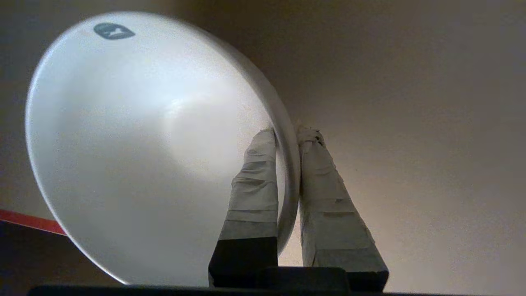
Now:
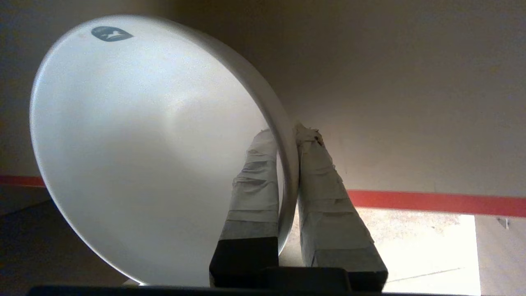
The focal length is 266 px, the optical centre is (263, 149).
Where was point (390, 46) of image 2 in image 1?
[380, 157]
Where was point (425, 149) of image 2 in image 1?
[403, 255]
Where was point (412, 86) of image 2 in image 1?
[397, 196]
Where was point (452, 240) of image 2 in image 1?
out of view
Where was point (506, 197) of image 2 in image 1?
out of view
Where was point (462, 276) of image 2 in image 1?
out of view
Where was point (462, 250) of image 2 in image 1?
out of view
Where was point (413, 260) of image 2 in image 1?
out of view
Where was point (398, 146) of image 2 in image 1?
[379, 247]
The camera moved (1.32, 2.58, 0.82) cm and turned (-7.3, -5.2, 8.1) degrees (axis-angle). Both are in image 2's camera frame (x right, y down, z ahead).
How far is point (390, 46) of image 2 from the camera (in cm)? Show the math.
Same point in image 1: (380, 157)
Lens distortion: small
With the camera's turn undone = (380, 157) rotated by (7.3, 5.2, -8.1) degrees = (409, 103)
Shift in y = 103 - 46 = 57 px
Pixels from centre = 103 - 149 = -46 px
Depth = (focal length * move down - pixels from centre * move ahead) / shift = (266 * 2.58 - (-46) * 0.82) / 57 = (686.28 - (-37.72)) / 57 = 724 / 57 = 12.7 cm
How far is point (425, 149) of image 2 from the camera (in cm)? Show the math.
Same point in image 1: (403, 255)
Lens distortion: small
With the camera's turn undone = (403, 255) rotated by (7.3, 5.2, -8.1) degrees = (441, 200)
Shift in y = 200 - 149 = 51 px
Pixels from centre = 200 - 149 = 51 px
Depth = (focal length * move down - pixels from centre * move ahead) / shift = (266 * 2.58 - 51 * 0.82) / 51 = (686.28 - 41.82) / 51 = 644.46 / 51 = 12.6 cm
